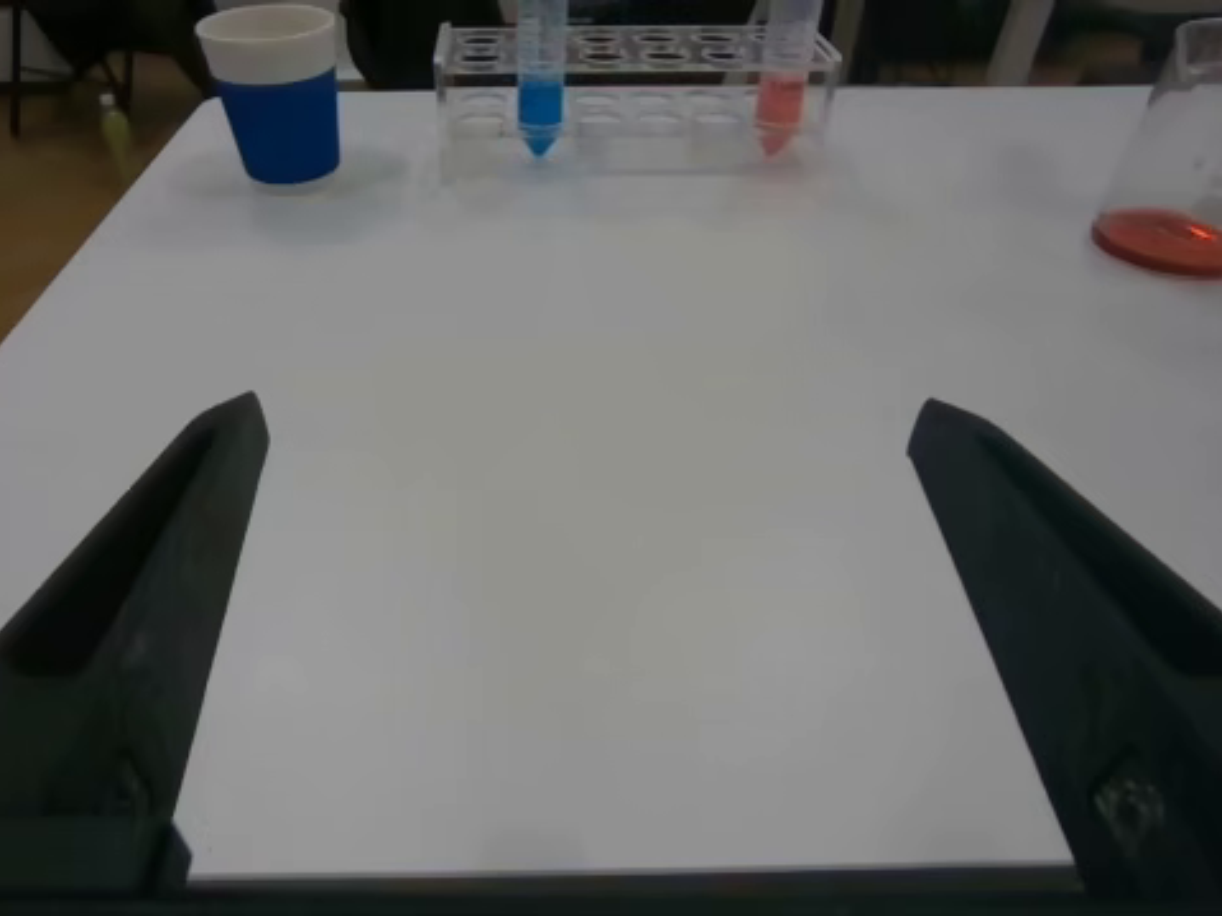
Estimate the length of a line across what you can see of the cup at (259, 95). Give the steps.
Actual size ≈ 6.4 cm
Edges: (219, 96), (334, 94)
Apparent size = √((334 - 219)² + (96 - 94)²) = 115 px
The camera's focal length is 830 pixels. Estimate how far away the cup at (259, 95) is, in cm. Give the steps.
Depth = focal length × actual size / apparent size = 830 × 6.4 / 115 = 46.2 cm
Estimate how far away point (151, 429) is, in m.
0.340
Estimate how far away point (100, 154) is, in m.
2.334
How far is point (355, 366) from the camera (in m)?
0.371
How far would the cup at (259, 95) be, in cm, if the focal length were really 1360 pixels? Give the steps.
Depth = focal length × actual size / apparent size = 1360 × 6.4 / 115 = 75.7 cm
